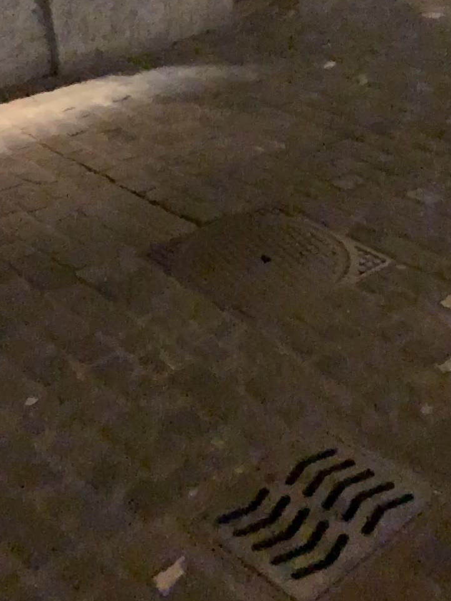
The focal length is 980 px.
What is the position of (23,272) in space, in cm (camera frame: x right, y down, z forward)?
(-54, -7, 266)

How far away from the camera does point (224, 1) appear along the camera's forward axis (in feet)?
15.5

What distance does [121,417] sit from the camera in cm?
211

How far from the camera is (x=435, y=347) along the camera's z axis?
7.62 ft

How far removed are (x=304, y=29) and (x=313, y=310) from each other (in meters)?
2.42

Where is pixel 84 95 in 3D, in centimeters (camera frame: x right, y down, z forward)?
(-55, -81, 386)

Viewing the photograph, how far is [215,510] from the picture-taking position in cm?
186

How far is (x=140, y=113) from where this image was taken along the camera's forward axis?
12.0ft

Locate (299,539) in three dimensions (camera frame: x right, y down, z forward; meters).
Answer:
(0.14, 0.44, 1.79)

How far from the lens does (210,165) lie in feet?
10.7

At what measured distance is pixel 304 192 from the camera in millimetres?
3058

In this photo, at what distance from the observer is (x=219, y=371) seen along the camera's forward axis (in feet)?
7.40

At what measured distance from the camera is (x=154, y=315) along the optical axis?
2463 mm
